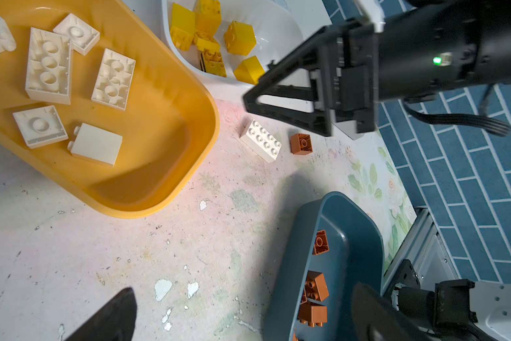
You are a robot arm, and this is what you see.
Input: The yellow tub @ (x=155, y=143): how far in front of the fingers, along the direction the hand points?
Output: approx. 20.2 centimetres
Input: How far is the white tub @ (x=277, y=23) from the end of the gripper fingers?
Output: approx. 43.3 centimetres
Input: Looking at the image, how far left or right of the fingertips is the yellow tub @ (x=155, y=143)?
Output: left: 11.0 centimetres
